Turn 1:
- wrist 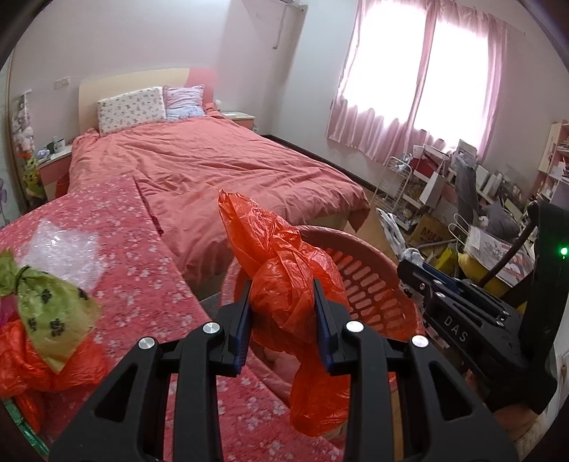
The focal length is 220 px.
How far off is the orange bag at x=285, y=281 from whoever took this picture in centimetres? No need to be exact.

10

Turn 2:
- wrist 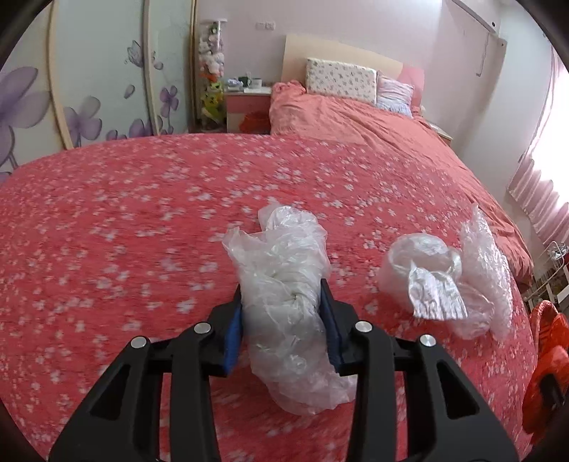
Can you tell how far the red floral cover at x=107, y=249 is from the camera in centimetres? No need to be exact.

15

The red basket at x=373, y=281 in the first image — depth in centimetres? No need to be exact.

35

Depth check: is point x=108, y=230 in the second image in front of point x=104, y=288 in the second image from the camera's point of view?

no

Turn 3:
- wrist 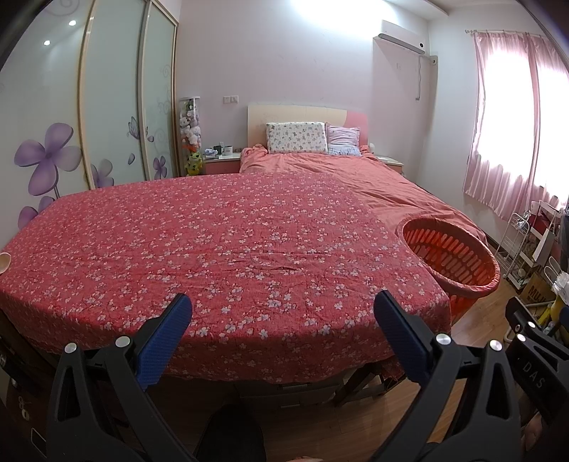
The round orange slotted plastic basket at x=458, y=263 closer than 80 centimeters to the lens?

yes

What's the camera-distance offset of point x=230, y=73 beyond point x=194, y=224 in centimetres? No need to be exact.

158

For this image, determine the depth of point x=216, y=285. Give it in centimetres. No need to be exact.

26

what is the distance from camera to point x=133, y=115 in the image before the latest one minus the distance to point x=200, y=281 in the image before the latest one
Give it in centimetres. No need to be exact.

83

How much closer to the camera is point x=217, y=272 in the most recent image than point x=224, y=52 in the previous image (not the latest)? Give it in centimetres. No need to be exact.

122

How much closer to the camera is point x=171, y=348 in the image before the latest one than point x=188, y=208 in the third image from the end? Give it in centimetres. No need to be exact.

64

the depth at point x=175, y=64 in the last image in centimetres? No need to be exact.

175

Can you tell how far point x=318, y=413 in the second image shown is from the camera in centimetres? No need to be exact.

9

